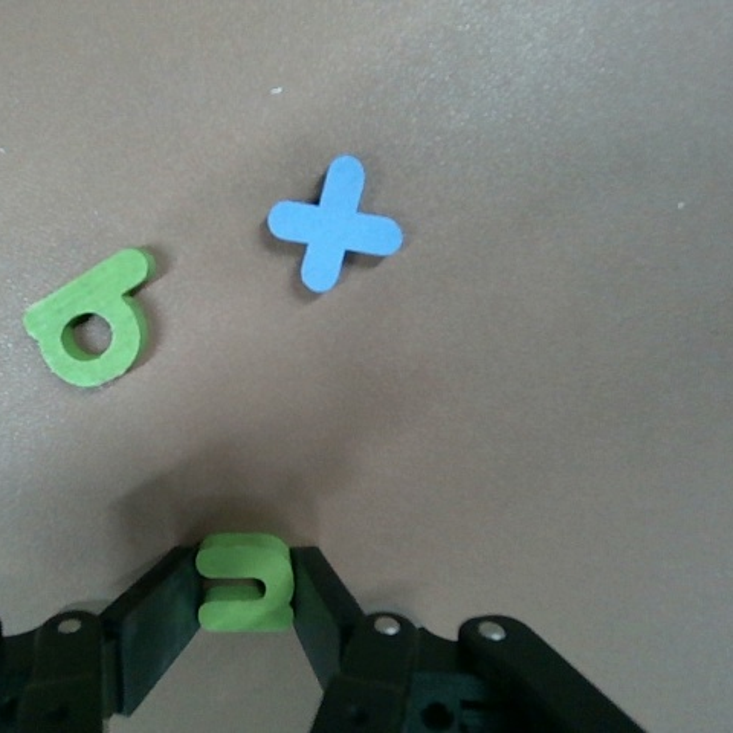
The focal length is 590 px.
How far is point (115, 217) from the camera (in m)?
0.138
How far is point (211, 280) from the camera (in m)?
0.140
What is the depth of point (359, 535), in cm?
15.1
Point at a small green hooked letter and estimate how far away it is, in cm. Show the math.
Position in the image: (245, 581)
Opposite edges: (245, 533), (245, 631)
Apparent span = 631 - 533 = 98 px
Physical span ~ 2.4 cm
Distance = focal length * physical span / apparent span = 590 * 2.4 / 98 = 14.4 cm
